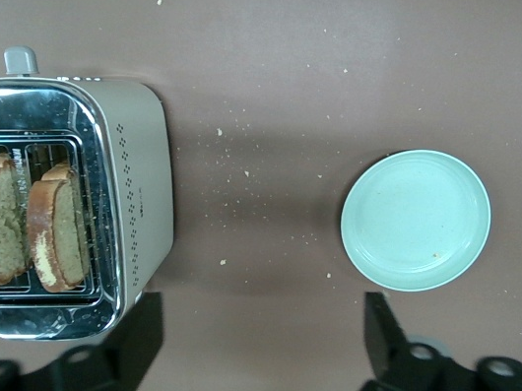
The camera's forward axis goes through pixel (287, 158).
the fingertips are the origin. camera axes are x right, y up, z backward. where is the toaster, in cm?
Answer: -14.9, 9.1, -16.4
